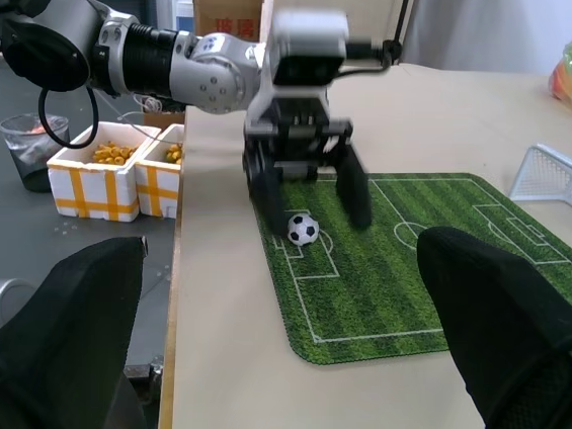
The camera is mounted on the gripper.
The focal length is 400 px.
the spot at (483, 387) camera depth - 7.7 centimeters
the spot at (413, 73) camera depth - 77.0 centimeters
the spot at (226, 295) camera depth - 23.7 centimeters
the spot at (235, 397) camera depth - 18.3 centimeters
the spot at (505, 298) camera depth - 7.0 centimeters
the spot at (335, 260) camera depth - 27.4 centimeters
